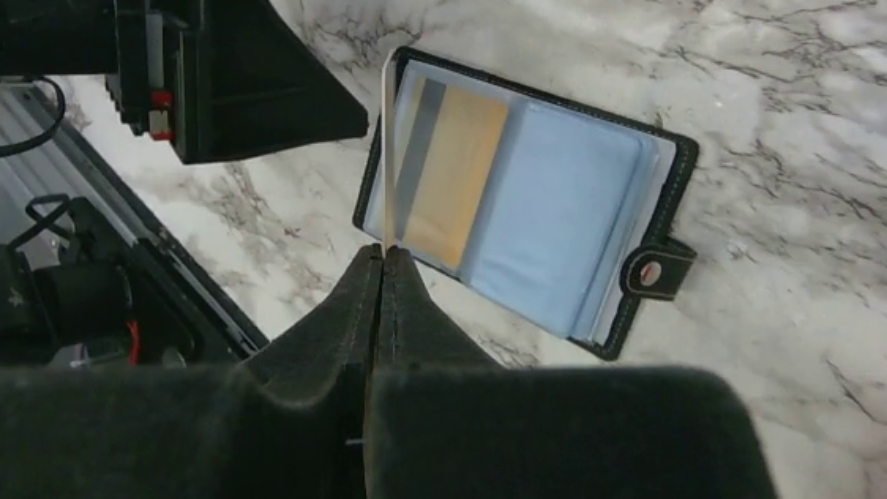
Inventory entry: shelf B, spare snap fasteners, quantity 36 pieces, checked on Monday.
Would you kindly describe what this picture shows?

A robot gripper points at an open black-edged card holder with clear sleeves lying on a marble-patterned surface, with dark robotic equipment on the left.

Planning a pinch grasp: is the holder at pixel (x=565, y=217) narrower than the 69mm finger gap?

No

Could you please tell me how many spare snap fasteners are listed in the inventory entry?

36 pieces

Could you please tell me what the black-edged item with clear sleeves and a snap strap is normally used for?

Storing cards

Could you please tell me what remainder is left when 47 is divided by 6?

The remainder is 5.

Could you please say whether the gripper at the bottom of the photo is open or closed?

Closed

